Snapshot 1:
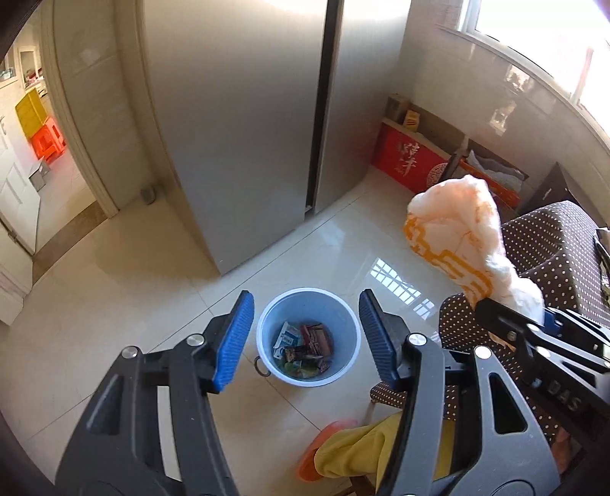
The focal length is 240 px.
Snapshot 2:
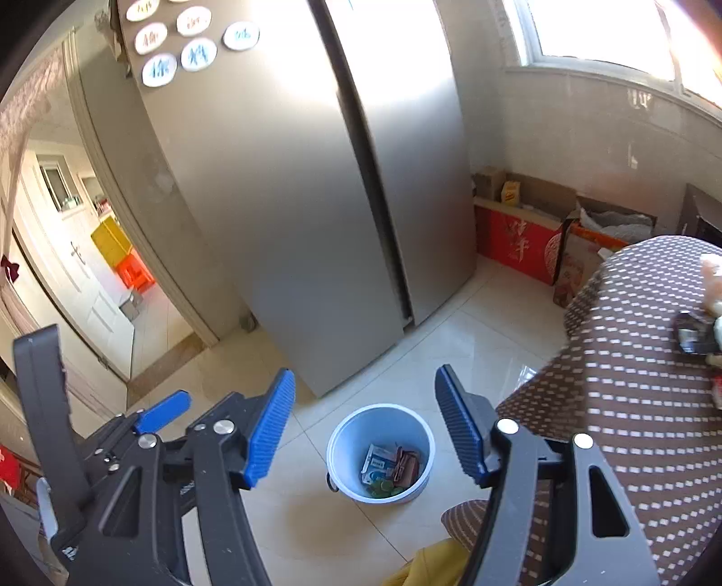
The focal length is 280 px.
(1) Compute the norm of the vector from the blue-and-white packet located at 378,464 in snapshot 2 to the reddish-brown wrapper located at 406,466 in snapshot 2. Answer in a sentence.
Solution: As the crow flies, the blue-and-white packet located at 378,464 in snapshot 2 to the reddish-brown wrapper located at 406,466 in snapshot 2 is 7.9 cm.
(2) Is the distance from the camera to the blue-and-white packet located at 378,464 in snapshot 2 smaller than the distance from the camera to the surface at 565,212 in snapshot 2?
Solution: yes
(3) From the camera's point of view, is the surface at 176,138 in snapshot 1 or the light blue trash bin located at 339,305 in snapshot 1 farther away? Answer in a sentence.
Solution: Seen from the camera, of the light blue trash bin located at 339,305 in snapshot 1 and the surface at 176,138 in snapshot 1 the further one is the light blue trash bin located at 339,305 in snapshot 1.
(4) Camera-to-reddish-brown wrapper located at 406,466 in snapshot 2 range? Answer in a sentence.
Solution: Seen from the camera, the reddish-brown wrapper located at 406,466 in snapshot 2 lies at a depth of 66.8 cm.
